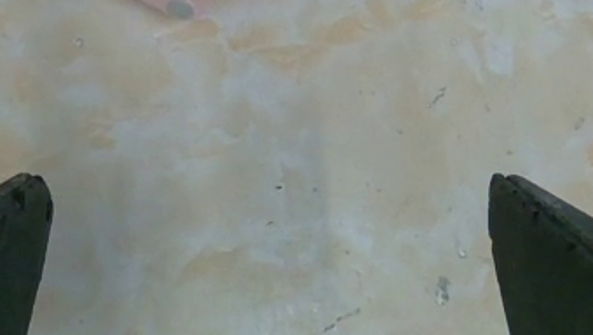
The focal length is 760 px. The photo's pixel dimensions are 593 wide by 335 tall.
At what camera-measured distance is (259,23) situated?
0.235 meters

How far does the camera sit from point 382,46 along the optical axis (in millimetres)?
253

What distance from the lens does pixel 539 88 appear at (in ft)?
0.910

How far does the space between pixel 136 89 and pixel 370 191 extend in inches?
3.20

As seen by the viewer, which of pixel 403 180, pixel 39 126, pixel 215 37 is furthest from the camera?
pixel 403 180

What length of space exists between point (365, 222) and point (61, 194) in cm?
9.4

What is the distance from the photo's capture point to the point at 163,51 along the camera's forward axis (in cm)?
22.2

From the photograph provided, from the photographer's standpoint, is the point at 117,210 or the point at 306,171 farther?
the point at 306,171

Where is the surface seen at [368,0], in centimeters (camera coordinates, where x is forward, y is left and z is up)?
(25.2, -2.4, 5.6)

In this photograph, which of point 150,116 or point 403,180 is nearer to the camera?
point 150,116

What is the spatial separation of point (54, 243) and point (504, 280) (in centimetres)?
12.2

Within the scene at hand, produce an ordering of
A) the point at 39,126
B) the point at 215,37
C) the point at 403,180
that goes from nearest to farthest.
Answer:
the point at 39,126
the point at 215,37
the point at 403,180

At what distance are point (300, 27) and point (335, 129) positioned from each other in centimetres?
3.5

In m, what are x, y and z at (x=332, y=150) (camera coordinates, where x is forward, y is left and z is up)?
(0.242, -0.011, 0.006)

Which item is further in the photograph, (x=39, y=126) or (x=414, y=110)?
(x=414, y=110)

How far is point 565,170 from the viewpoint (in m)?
0.278

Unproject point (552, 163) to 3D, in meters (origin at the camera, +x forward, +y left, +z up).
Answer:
(0.276, -0.091, 0.002)

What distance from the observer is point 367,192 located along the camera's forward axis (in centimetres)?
24.5

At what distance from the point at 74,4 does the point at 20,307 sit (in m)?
0.108

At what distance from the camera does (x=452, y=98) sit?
262 millimetres

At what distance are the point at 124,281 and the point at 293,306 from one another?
0.052 metres

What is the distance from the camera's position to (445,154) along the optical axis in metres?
0.258

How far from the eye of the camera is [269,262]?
0.230m
